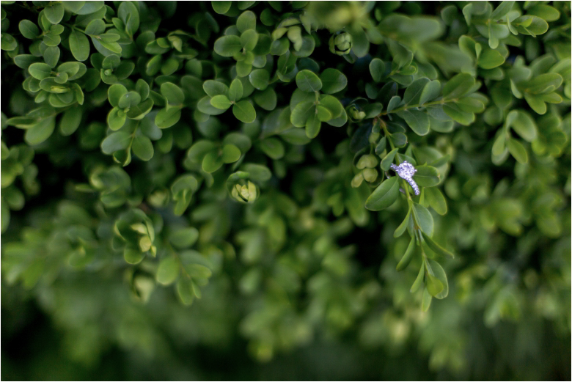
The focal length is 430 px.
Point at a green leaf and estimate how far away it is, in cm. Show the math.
Pixel: (543, 83)
Opposite edges: (524, 88), (562, 78)
Apparent size = √((562 − 524)² + (88 − 78)²) = 39 px
Real size ≈ 1.9 cm
Depth = focal length × real size / apparent size = 430 × 1.9 / 39 = 20.9 cm
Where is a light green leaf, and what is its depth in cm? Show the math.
Pixel: (383, 195)
Opposite edges: (368, 209), (397, 177)
Apparent size = √((397 − 368)² + (209 − 177)²) = 43 px
Real size ≈ 1.9 cm
Depth = focal length × real size / apparent size = 430 × 1.9 / 43 = 19.0 cm
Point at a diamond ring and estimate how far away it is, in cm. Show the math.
Pixel: (407, 174)
Opposite edges: (400, 164), (419, 193)
Apparent size = √((419 − 400)² + (193 − 164)²) = 35 px
Real size ≈ 1.5 cm
Depth = focal length × real size / apparent size = 430 × 1.5 / 35 = 18.4 cm
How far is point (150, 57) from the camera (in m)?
0.218
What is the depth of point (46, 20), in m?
0.197
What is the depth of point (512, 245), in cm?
29.8
